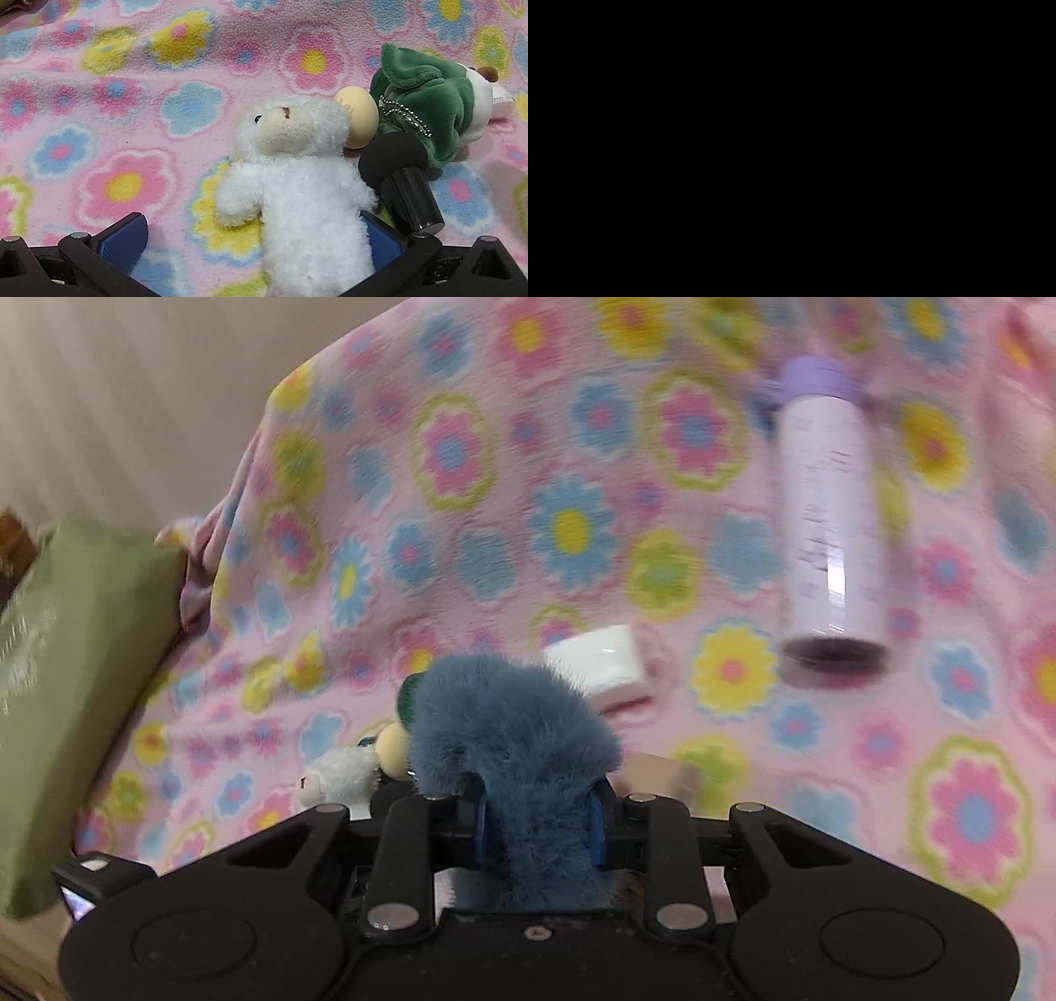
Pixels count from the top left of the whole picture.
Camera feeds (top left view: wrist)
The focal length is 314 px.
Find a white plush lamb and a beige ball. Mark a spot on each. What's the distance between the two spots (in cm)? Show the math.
White plush lamb: at (302, 192), depth ≈ 12.5 cm
Beige ball: at (359, 121), depth ≈ 16.9 cm
Offset in the image plane ≈ 5.1 cm
Depth offset = 16.9 - 12.5 = 4.4 cm
Total distance = √(offset in the image plane² + depth offset²) = √(5.1² + 4.4²) = 6.7 cm
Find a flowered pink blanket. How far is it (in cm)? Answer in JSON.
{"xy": [79, 104], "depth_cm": 21.3}
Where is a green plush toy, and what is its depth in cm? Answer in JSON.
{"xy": [429, 104], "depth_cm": 15.4}
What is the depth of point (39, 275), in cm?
6.4
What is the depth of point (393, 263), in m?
0.076
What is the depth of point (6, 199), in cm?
14.5
